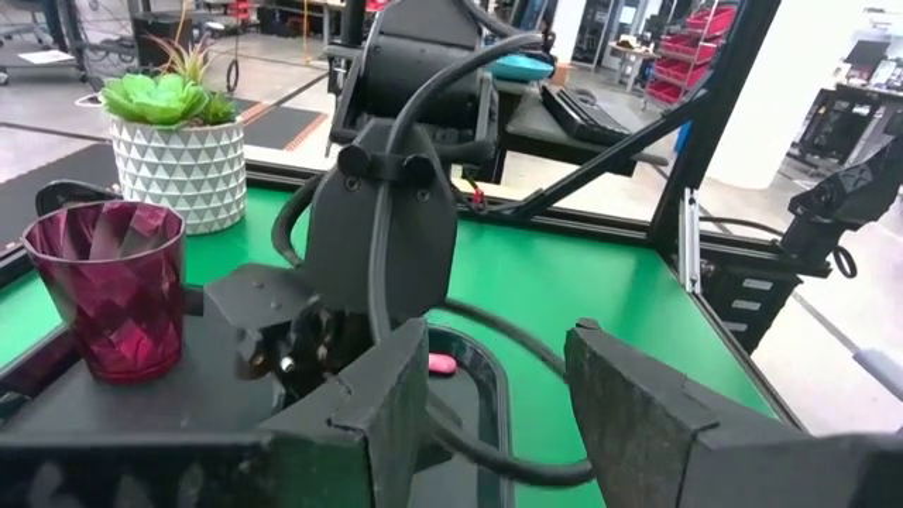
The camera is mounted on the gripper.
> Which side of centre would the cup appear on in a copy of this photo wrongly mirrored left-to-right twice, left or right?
Left.
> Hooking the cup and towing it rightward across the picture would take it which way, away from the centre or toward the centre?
Toward the centre.
